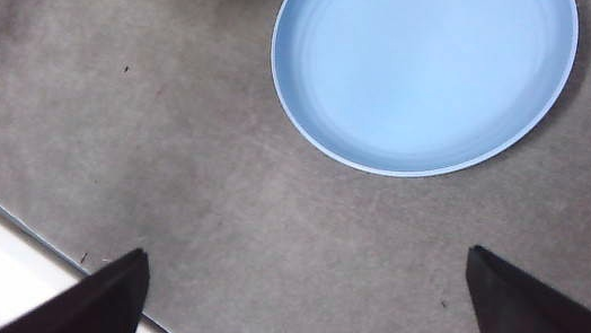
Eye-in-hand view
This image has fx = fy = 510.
Q1. Say how far the tool tip is from the blue plate at (425, 41).
a. 0.14 m b. 0.27 m
A1. b

